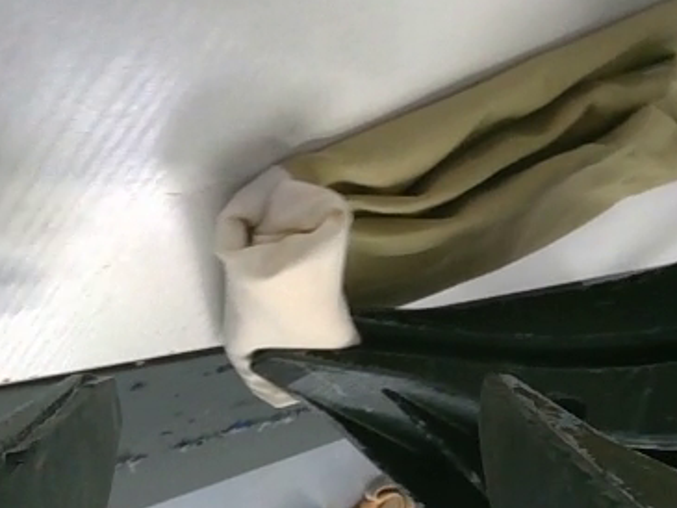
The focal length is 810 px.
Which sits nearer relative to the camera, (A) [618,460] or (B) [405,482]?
(A) [618,460]

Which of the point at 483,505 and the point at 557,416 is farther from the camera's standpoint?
the point at 483,505

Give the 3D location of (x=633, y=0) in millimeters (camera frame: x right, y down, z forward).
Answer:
(69, -59, 193)

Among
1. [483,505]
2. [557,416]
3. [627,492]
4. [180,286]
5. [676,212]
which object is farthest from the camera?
[676,212]

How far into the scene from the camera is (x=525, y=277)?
1.245 ft

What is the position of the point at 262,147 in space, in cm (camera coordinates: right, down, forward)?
(-1.5, -2.1, 15.7)

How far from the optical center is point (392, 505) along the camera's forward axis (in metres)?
0.81

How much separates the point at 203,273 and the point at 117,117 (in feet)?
0.22

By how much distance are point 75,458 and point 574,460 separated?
0.237 feet

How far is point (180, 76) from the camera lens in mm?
127

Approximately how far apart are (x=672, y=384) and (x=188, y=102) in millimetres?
130

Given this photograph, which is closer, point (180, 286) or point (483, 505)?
point (180, 286)

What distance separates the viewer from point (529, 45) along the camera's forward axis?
182 millimetres

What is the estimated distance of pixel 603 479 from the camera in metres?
0.09

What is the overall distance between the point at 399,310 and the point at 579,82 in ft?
0.24

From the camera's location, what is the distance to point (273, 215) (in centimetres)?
15.8

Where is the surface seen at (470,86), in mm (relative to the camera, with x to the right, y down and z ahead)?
(29, -37, 182)

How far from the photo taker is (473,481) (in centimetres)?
22.3

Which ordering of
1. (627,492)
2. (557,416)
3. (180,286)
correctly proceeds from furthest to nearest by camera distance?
(180,286) → (557,416) → (627,492)

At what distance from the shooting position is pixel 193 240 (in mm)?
173

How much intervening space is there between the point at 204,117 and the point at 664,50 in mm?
123

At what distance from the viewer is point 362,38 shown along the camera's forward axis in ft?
0.48

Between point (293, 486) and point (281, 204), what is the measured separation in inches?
17.32
